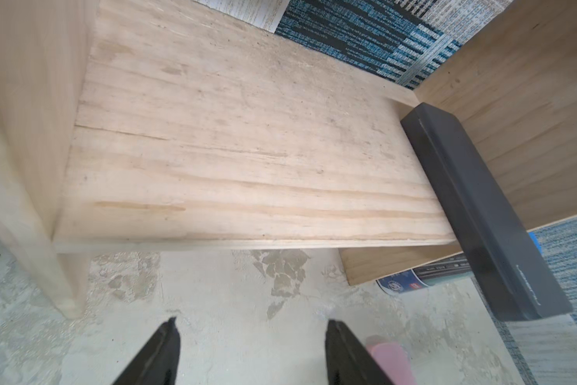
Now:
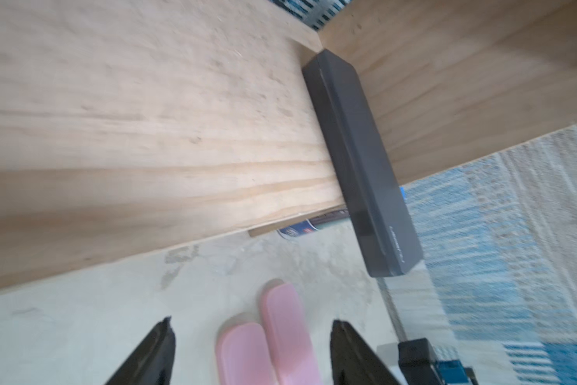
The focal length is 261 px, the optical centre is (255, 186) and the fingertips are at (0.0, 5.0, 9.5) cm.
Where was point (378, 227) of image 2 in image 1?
[501, 264]
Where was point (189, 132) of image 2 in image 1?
[315, 166]
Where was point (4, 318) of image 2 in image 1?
[161, 313]
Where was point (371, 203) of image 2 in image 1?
[489, 240]
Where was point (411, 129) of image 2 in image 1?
[532, 170]
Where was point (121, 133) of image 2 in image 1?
[277, 164]
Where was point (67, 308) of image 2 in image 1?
[200, 316]
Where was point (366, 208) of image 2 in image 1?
[484, 245]
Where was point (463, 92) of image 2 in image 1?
out of view
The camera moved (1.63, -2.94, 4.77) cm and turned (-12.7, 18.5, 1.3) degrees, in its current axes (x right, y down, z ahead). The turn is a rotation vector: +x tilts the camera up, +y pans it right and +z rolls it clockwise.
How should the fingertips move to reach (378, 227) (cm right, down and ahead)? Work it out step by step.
In image 1: (501, 264)
Lens distortion: small
With the camera's turn undone = (501, 264) rotated by (12.7, -18.5, -1.3) degrees = (371, 191)
Disparity in y = 191 - 227 = -36 px
Pixels from centre = 191 - 186 = 5 px
Depth = (focal length * move down - pixels from centre * move ahead) / disparity = (261 * (-2.94) - 5 * 4.77) / (-36) = (-767.34 - 23.85) / (-36) = -791.19 / (-36) = 22.0 cm
Right of the camera ≈ 10.4 cm
Down from the camera ≈ 3.2 cm
Offset = (right, down, depth) - fingertips = (10.4, 3.2, 22.0) - (0.0, 5.0, 9.5) = (10.4, -1.8, 12.5) cm
Would the fingertips close on that exact spot? no
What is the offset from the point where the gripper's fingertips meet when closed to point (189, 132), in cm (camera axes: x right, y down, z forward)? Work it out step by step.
In image 1: (315, 166)
Lens distortion: small
With the camera's turn undone = (315, 166) rotated by (12.7, -18.5, -1.3) degrees = (229, 106)
Disparity in x = 229 - 189 = 40 px
Pixels from centre = 229 - 255 = -26 px
Depth = (focal length * move right - pixels from centre * move ahead) / disparity = (261 * 1.63 - (-26) * 4.77) / 40 = (425.43 - (-124.02)) / 40 = 549.45 / 40 = 13.7 cm
Right of the camera ≈ -3.5 cm
Down from the camera ≈ -2.6 cm
Offset = (right, down, depth) - fingertips = (-3.5, -2.6, 13.7) - (0.0, 5.0, 9.5) = (-3.5, -7.6, 4.2) cm
Would the fingertips close on that exact spot? no
